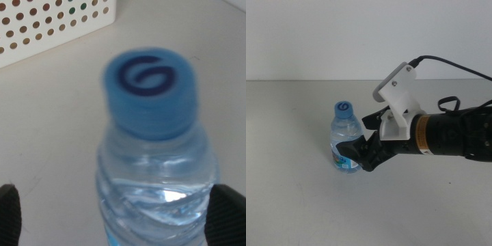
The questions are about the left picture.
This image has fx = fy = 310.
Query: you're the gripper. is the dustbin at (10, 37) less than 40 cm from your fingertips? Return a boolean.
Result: true
